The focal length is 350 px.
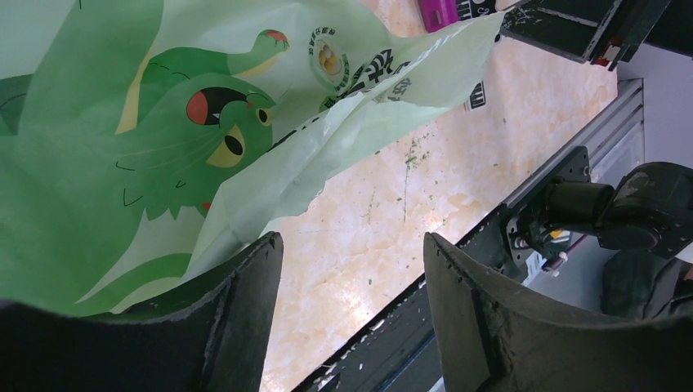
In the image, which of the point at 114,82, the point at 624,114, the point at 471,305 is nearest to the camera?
the point at 471,305

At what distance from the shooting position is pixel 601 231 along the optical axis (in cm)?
37.6

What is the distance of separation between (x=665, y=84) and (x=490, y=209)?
1.398 feet

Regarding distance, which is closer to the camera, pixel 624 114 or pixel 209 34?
pixel 209 34

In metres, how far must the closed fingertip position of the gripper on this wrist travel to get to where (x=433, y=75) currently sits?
0.08

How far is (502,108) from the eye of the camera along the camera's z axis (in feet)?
1.24

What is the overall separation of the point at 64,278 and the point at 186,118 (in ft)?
0.34

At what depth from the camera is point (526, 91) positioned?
1.307 feet

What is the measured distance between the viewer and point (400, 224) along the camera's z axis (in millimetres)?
318

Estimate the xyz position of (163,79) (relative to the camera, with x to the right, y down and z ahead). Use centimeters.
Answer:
(-10.3, -6.4, 19.1)

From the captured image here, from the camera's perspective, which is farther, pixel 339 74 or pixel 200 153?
pixel 339 74

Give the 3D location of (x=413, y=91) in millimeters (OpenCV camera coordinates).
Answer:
(26, -45, 150)

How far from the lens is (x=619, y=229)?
35.3 cm

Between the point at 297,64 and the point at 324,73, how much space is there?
0.063 feet

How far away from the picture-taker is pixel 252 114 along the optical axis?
0.22 meters

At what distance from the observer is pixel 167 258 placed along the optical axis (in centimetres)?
20.7

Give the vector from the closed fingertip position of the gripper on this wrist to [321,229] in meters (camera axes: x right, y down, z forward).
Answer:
(-0.024, 0.007, 0.122)

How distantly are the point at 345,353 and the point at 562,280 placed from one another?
377 mm

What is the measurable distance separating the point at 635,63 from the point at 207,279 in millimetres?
731

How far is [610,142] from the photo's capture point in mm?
538

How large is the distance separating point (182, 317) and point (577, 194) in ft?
1.48

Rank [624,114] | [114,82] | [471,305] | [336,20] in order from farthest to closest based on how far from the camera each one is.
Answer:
[624,114] → [336,20] → [114,82] → [471,305]

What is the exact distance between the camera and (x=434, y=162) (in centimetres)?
33.0

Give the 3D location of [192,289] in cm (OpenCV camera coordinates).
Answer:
(-3.9, 2.3, 8.6)

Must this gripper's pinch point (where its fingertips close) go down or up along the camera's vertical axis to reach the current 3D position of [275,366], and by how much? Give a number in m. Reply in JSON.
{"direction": "down", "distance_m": 0.111}

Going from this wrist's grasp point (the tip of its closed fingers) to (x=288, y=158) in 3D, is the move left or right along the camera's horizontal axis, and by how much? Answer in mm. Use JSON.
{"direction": "left", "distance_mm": 24}
